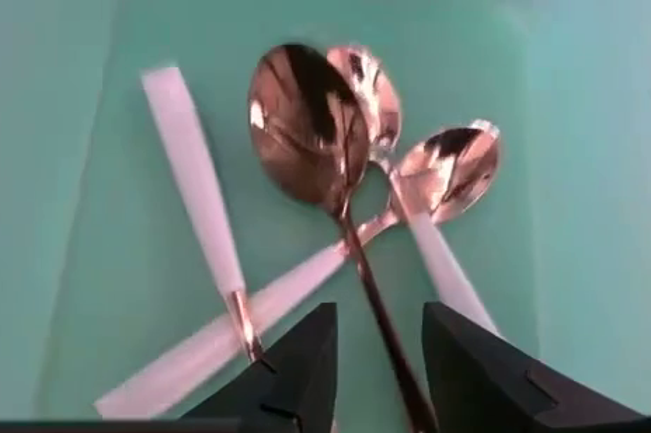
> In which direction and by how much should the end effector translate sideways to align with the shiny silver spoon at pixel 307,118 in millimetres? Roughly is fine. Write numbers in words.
left twenty-three millimetres
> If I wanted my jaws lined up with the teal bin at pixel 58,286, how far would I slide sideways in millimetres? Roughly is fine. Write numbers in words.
left one hundred nine millimetres
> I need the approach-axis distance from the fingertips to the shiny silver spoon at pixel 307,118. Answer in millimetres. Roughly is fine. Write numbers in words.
sixty-one millimetres
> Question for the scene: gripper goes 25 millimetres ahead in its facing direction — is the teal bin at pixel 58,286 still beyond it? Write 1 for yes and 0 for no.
1
